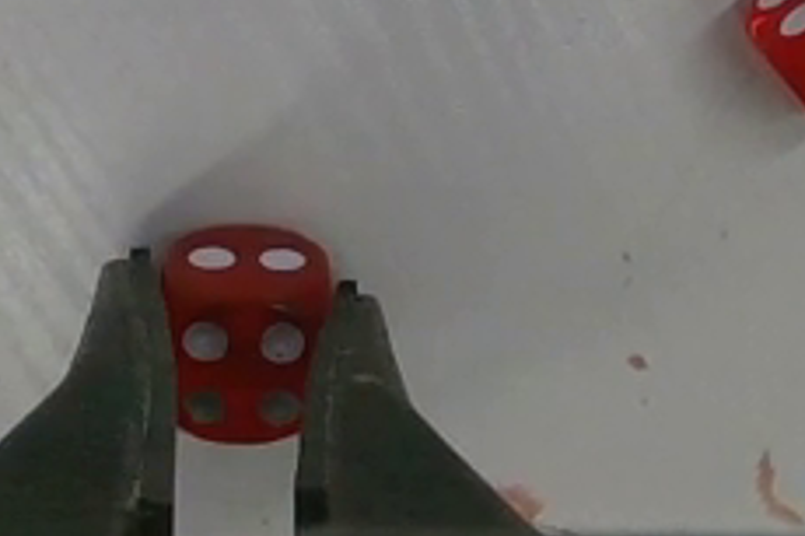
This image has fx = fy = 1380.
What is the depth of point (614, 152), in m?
0.146
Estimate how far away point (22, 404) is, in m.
0.159
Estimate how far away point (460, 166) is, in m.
0.147
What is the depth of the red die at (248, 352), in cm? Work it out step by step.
True span ≈ 2.3 cm
Edge pixels: (248, 225), (248, 443)
Span in pixels = 443 - 225 = 218 px
Distance = focal length * true span / span in pixels = 1380 * 2.3 / 218 = 14.6 cm
